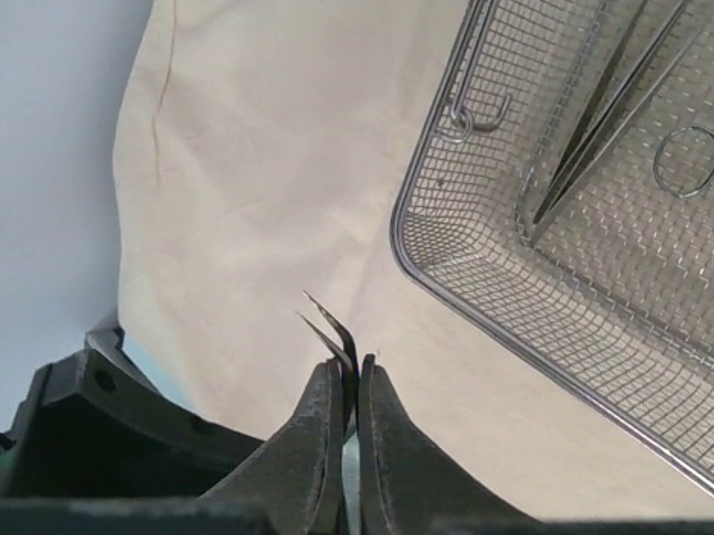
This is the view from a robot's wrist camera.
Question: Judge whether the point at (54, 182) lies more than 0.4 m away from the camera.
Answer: Yes

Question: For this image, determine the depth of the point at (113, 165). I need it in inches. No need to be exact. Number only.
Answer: 24

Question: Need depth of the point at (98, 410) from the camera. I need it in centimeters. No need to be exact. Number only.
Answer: 17

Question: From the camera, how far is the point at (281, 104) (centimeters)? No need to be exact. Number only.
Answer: 47

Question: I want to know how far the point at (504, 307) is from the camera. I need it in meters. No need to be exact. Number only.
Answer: 0.31

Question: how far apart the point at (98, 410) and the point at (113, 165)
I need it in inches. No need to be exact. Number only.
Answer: 19

